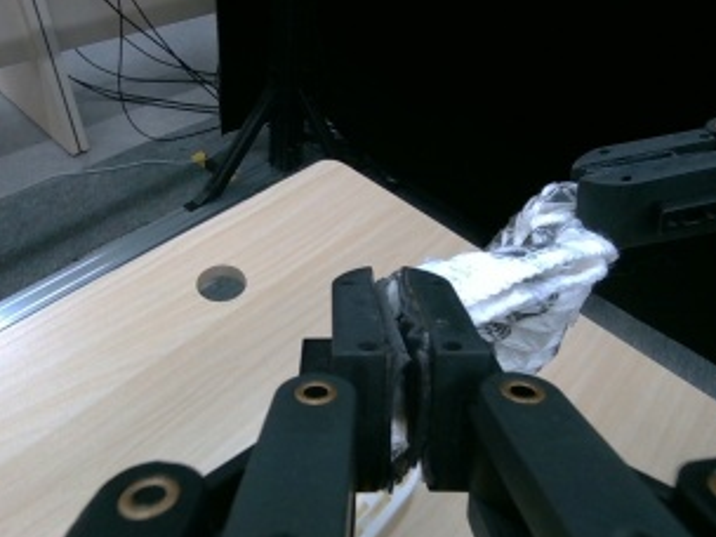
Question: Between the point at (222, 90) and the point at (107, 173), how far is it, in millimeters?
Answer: About 477 mm, straight-line.

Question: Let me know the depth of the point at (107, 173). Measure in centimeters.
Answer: The camera is 158.8 cm from the point at (107, 173).

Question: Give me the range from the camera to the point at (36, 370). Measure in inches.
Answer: Its depth is about 16.5 in.

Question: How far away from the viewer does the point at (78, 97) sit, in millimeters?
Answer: About 1840 mm.

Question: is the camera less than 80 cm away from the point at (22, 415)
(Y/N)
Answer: Y

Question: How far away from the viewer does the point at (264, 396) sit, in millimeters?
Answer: Somewhere near 431 mm.

